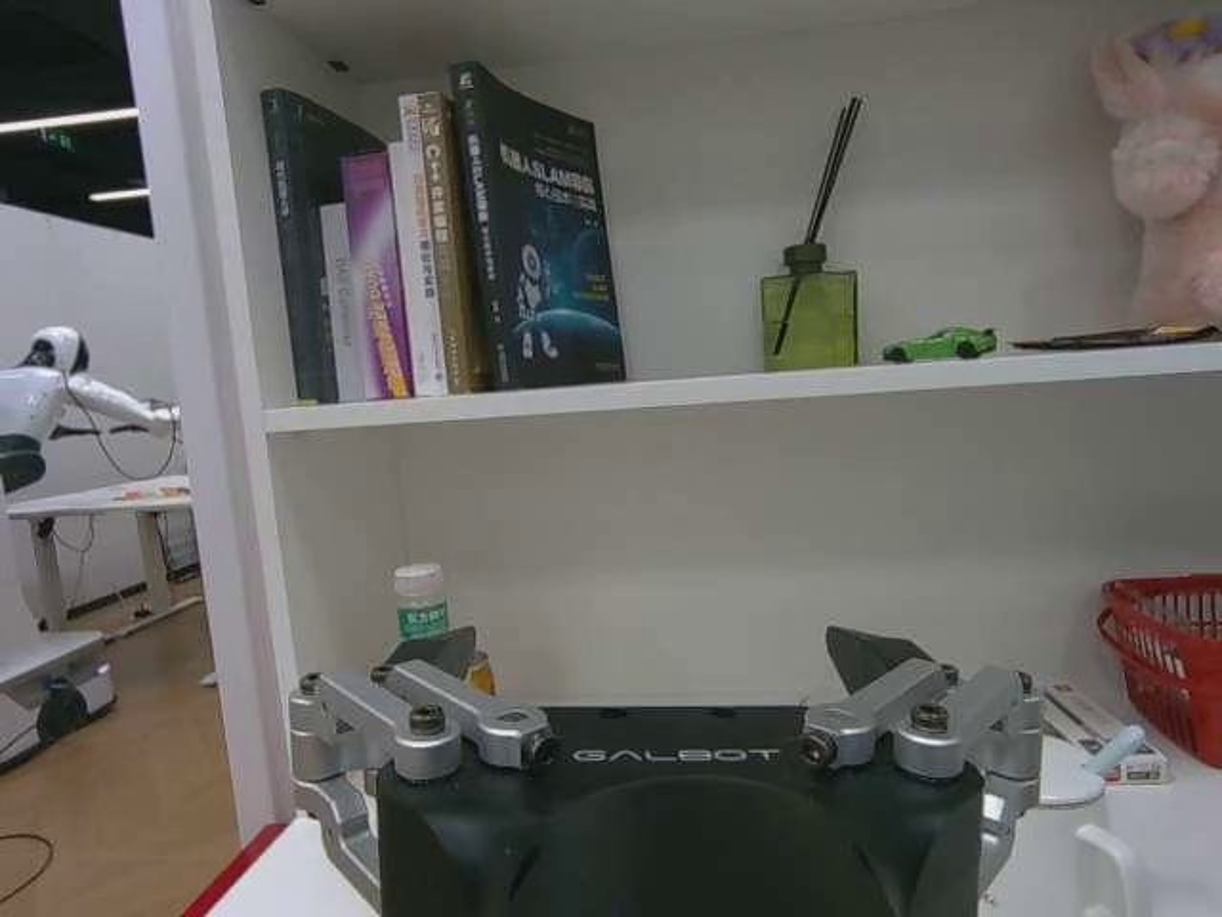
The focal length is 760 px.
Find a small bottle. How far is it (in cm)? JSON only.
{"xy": [417, 581], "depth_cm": 61.1}
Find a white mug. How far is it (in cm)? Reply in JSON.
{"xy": [1072, 868], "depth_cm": 42.2}
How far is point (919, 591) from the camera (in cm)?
76.8
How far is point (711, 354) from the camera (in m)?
0.763
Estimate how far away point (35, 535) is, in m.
3.347
